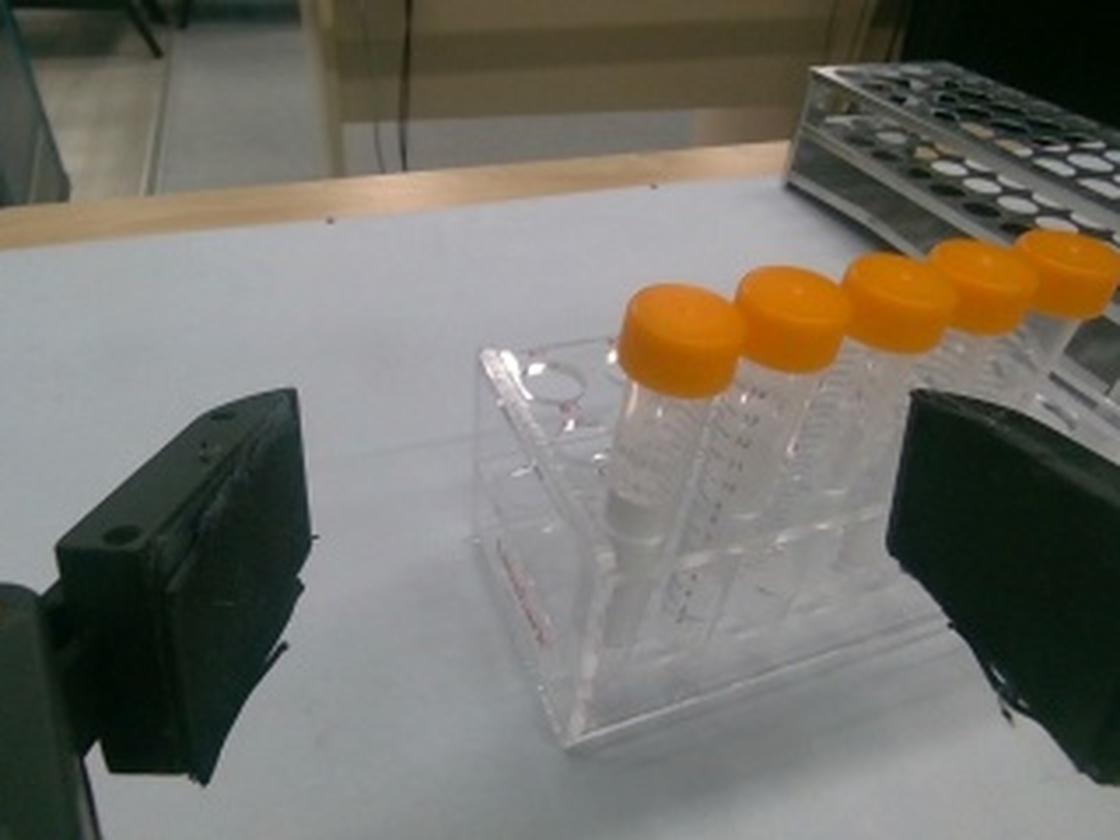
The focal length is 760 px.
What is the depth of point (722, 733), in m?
0.20
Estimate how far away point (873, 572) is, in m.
0.19
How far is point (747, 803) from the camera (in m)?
0.18
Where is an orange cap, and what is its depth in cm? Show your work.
Location: (792, 302)
Edge pixels: (737, 306), (842, 332)
Size in pixels = sqrt((842 - 737)^2 + (332 - 306)^2) = 108 px
Physical size: about 1.9 cm
Distance = focal length * physical size / size in pixels = 760 * 1.9 / 108 = 13.4 cm
